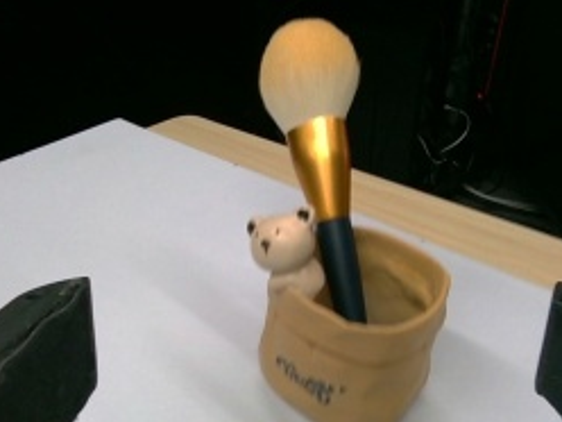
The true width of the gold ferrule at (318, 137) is 0.026 metres.
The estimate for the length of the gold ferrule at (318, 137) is 0.046 metres.
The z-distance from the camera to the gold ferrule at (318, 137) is 0.226 metres.
